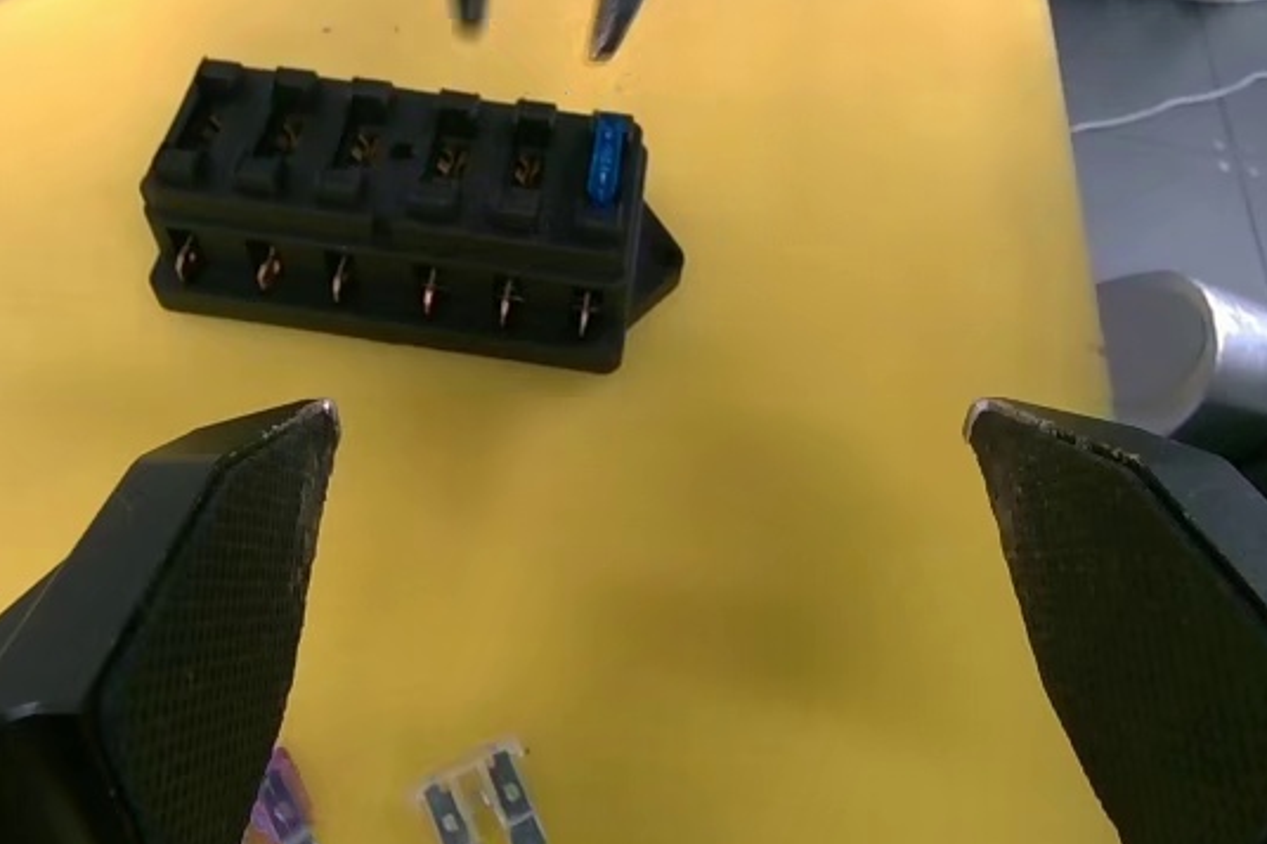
Measured along its longest side, the black fuse box is about 4.2 inches.
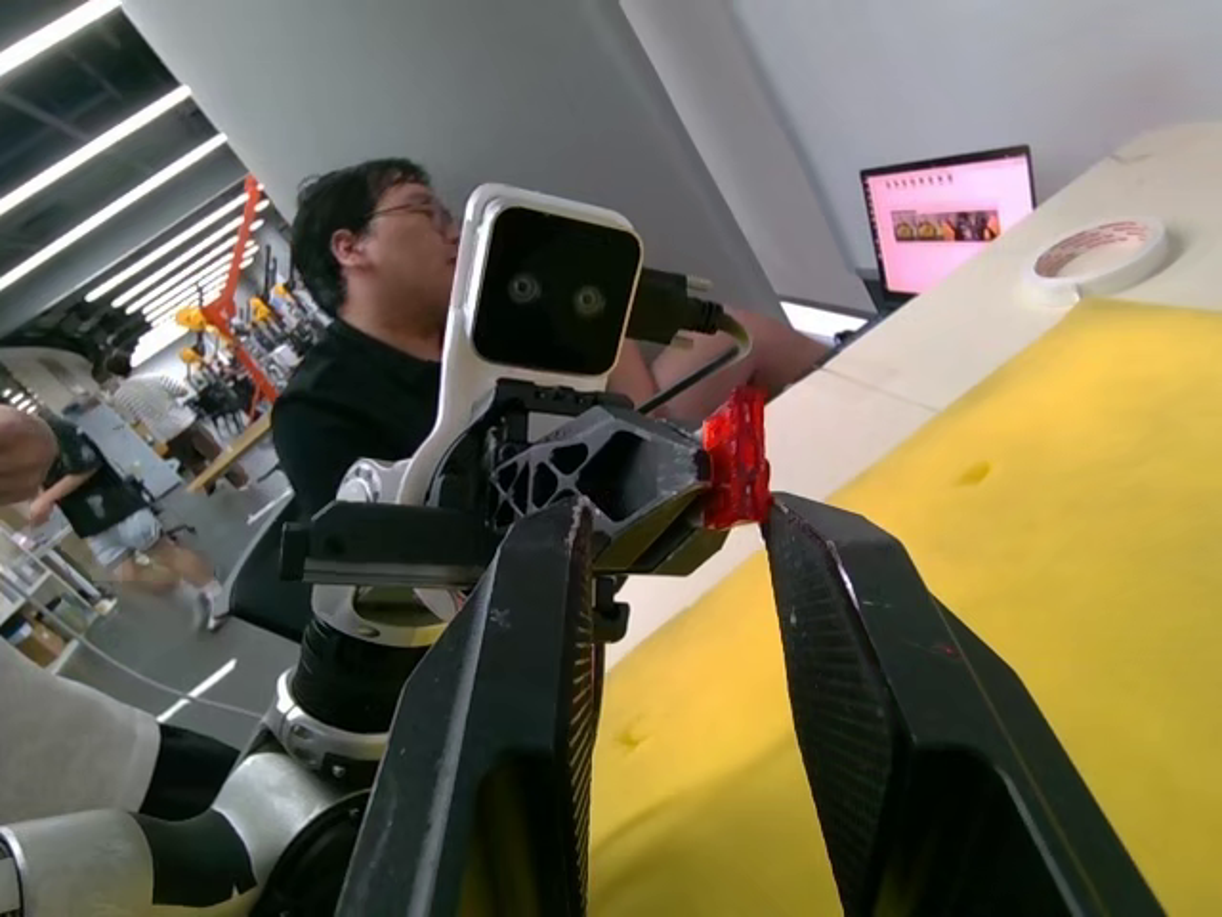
Measured along its longest side, the small red fuse is about 0.7 inches.
